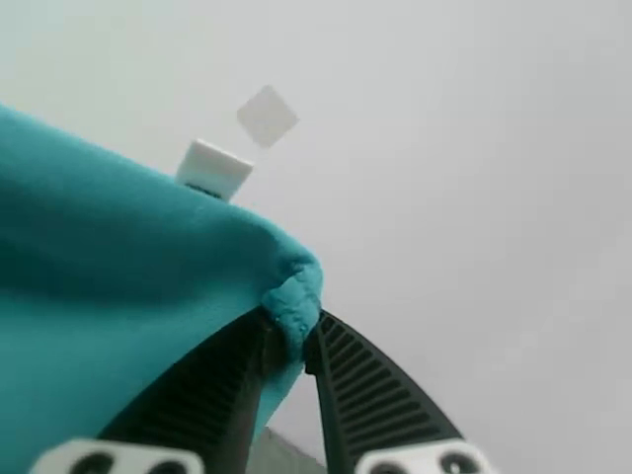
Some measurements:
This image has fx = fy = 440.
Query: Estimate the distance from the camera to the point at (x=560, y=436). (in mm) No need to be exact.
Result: 719 millimeters
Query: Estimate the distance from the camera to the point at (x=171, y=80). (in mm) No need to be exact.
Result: 600 millimeters
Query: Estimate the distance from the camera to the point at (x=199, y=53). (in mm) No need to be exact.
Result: 595 millimeters
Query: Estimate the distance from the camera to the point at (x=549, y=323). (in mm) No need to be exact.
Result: 680 millimeters
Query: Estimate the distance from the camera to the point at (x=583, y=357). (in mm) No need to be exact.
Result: 692 millimeters
